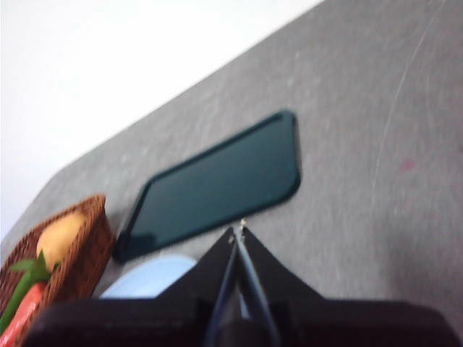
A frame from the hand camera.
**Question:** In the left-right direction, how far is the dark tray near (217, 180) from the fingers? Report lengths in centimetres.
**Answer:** 2.5 centimetres to the left

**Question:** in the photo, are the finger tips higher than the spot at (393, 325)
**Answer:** yes

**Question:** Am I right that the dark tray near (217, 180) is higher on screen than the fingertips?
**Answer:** yes

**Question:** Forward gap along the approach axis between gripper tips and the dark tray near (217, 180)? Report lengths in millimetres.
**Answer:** 271 millimetres

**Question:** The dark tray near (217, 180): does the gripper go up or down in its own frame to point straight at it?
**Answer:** down

